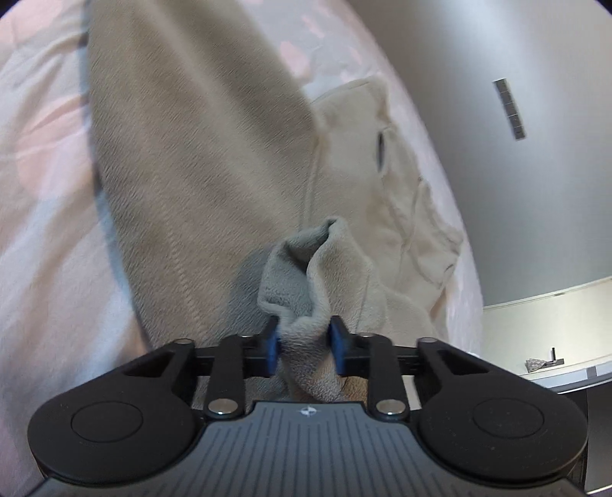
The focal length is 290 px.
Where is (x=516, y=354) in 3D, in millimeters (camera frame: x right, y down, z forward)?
(1657, 781, 1728)

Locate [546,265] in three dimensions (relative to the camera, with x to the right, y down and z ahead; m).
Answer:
(1.927, 0.073, 1.709)

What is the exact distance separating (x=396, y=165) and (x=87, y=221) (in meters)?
0.46

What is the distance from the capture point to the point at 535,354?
1.59m

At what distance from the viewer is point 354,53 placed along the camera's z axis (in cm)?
56.1

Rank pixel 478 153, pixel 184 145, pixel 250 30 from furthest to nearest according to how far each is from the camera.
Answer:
pixel 478 153
pixel 250 30
pixel 184 145

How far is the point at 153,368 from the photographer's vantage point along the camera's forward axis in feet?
0.26

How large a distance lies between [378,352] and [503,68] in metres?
2.02

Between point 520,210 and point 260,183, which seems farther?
point 520,210

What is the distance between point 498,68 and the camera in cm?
118.7

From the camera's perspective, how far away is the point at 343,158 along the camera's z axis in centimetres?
29.1

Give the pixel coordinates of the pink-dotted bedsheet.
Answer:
(46, 214)

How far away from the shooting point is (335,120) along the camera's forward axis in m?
0.30

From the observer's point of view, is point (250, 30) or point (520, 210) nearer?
point (250, 30)

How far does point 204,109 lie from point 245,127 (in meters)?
0.04

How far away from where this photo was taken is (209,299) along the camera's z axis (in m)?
0.16

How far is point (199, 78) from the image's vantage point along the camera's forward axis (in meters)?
0.17

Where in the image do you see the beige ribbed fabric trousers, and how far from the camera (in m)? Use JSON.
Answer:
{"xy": [199, 161], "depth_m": 0.164}

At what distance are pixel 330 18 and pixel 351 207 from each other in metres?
0.59
